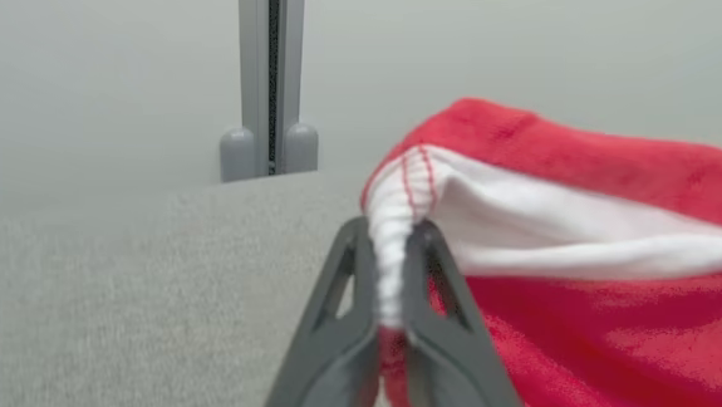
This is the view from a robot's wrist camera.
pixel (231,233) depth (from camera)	0.335 meters
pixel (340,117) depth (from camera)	0.736 meters
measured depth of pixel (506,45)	0.757 meters
